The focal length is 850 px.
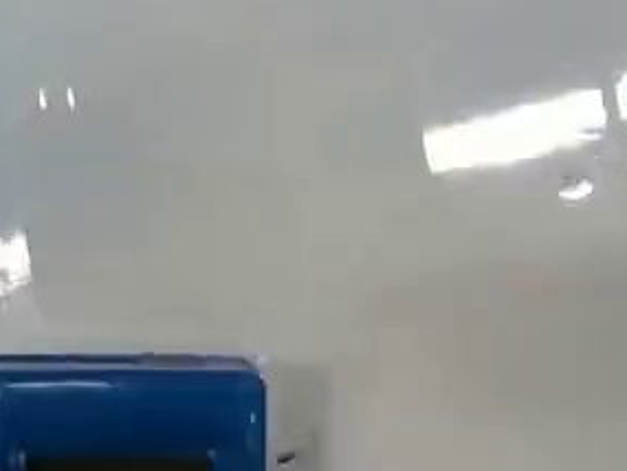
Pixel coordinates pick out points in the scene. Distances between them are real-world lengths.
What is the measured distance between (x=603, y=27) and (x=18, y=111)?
0.416 ft

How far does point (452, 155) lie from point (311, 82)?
0.033 meters

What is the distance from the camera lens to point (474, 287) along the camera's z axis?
0.608ft

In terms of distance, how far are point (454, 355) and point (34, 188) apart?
9.7 centimetres

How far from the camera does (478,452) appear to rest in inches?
7.21

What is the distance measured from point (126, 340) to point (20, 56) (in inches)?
2.68

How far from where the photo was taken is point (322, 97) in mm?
186

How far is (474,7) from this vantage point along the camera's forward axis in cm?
18.9

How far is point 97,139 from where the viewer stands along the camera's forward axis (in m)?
0.184

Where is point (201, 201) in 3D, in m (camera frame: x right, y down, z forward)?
(-0.025, -0.007, 0.184)

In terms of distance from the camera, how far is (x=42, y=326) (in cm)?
18.0

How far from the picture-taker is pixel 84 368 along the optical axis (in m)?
0.137

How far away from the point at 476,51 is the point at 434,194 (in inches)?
1.25

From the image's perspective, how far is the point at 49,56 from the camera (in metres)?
0.184

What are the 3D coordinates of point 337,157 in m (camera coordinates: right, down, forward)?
(0.005, -0.017, 0.186)

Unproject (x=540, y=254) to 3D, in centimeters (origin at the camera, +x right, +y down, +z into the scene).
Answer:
(4.6, 0.4, 18.6)

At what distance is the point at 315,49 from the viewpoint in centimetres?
18.7

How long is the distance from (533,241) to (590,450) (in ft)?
0.144
